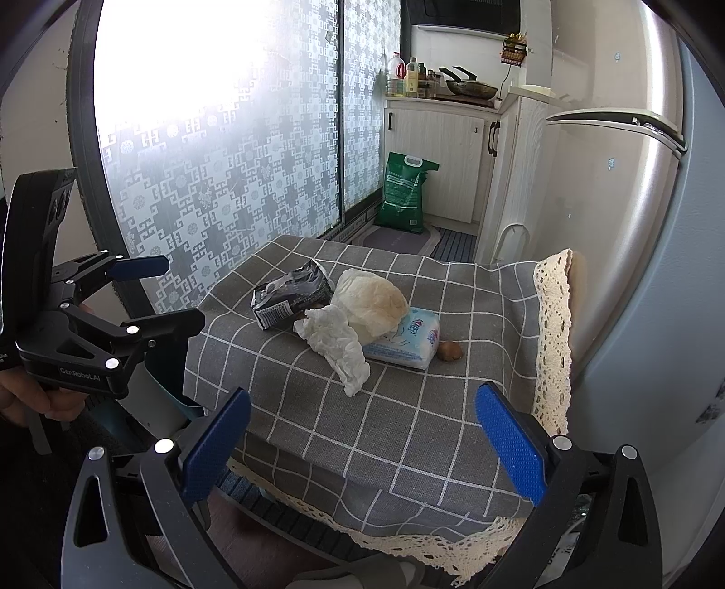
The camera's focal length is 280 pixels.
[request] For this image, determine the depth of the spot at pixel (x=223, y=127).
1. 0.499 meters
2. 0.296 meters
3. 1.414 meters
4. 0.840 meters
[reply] 1.
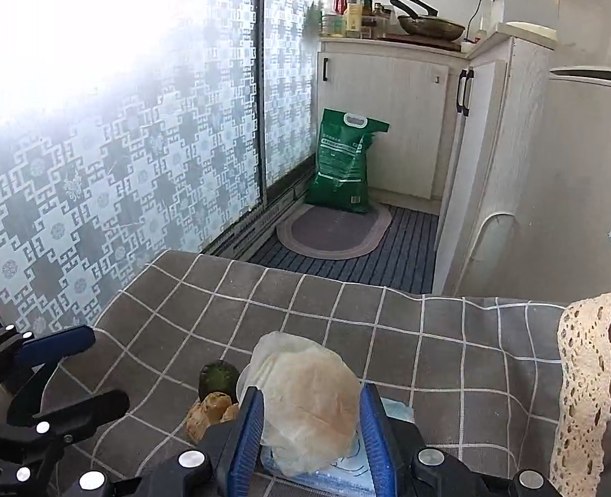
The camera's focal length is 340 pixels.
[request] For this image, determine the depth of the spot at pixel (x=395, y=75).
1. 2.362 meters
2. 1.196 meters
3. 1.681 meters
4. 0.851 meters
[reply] 2.
